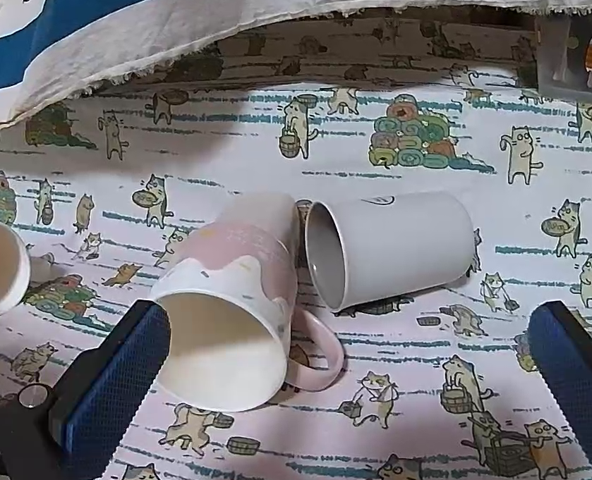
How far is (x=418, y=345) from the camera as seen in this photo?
0.277 metres

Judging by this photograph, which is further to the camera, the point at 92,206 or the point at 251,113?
the point at 92,206

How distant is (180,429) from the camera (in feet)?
0.715

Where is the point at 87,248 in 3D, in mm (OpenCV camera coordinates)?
(-220, 15, 422)

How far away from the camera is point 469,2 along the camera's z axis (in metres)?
0.318

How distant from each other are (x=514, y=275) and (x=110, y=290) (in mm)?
353

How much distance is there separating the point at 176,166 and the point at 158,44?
0.471ft

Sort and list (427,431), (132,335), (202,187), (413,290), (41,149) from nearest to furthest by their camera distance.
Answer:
(132,335) → (427,431) → (413,290) → (202,187) → (41,149)

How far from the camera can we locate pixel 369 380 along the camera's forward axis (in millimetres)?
252

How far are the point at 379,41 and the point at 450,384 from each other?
0.394m

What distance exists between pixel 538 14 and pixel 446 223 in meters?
0.198

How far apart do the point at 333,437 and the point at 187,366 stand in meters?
0.092

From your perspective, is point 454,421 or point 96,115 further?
point 96,115

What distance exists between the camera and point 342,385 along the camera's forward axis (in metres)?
0.249

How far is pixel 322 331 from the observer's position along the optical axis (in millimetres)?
280

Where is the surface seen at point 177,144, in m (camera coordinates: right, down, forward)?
(-0.114, -0.087, 0.395)

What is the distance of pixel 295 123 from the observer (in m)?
0.369

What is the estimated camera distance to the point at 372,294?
299mm

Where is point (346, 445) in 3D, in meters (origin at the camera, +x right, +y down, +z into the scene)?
(0.023, 0.107, 0.206)

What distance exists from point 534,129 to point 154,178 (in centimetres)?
36.2

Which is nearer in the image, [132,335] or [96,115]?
[132,335]

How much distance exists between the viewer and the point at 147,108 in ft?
1.283

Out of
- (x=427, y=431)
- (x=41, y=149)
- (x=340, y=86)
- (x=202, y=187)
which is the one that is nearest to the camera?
(x=427, y=431)
